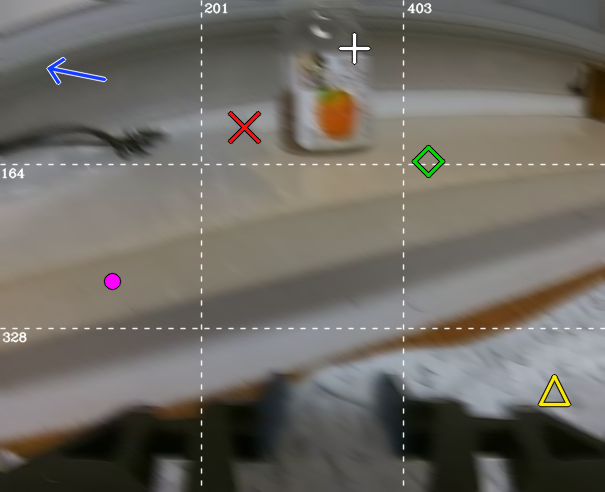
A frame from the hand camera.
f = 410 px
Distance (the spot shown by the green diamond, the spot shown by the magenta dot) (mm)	144
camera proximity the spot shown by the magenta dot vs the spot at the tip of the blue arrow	spot shown by the magenta dot
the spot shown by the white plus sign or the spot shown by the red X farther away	spot shown by the red X
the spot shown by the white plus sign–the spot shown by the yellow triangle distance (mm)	200
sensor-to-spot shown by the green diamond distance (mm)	185
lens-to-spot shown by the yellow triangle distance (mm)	174
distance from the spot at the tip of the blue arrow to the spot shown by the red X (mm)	120
